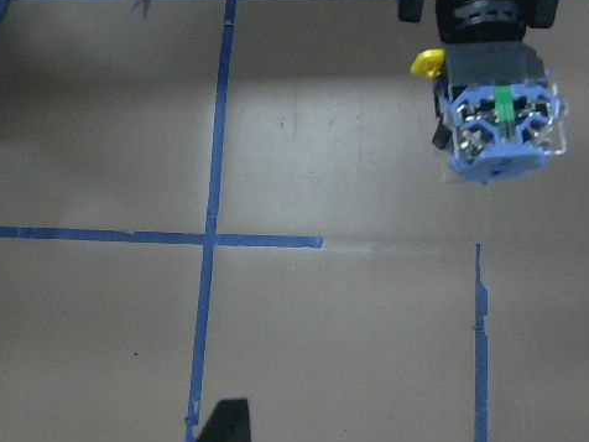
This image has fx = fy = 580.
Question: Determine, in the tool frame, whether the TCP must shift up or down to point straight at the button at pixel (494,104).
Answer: up

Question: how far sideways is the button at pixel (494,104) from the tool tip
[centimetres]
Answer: 4.1 cm right

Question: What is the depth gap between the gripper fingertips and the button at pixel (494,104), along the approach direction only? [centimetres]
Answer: around 11.7 cm

